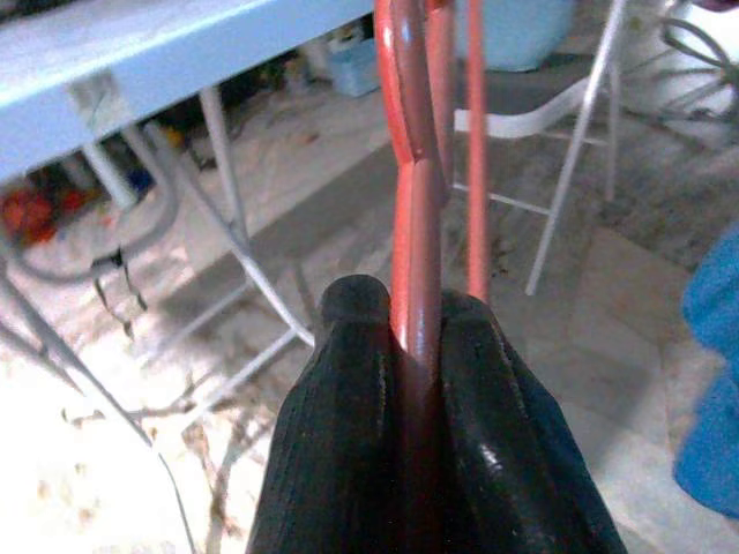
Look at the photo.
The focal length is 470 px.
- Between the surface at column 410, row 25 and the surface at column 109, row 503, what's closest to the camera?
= surface at column 410, row 25
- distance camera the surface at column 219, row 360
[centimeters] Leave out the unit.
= 105.2
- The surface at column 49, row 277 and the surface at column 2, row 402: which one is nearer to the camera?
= surface at column 49, row 277
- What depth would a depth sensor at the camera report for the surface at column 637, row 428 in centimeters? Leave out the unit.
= 77.0
